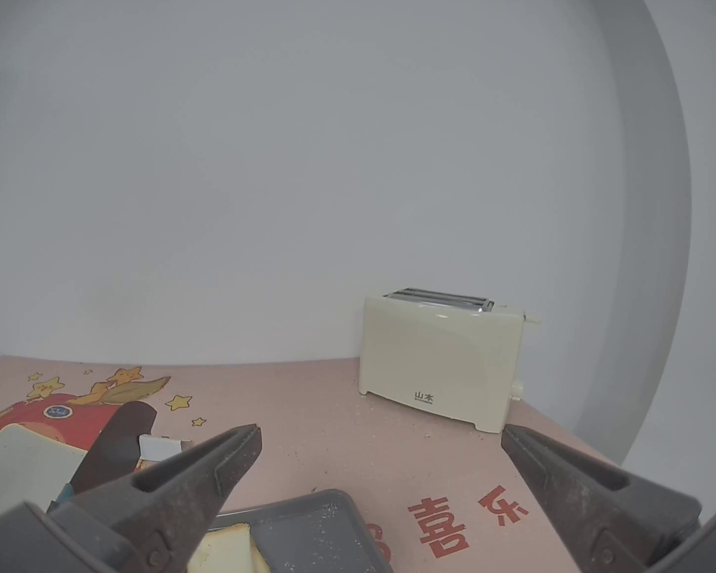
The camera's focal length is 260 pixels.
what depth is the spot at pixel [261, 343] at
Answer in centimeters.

Somewhere near 47.1 centimeters.

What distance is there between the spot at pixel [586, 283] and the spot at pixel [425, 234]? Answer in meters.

0.668 meters or so.

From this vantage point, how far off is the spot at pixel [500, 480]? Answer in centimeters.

Looks like 20.3 centimeters.

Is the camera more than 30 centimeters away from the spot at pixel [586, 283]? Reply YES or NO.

YES

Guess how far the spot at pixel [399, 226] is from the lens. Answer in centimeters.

Approximately 50.3 centimeters.

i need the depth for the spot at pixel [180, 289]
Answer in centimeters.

That's 42.3 centimeters.

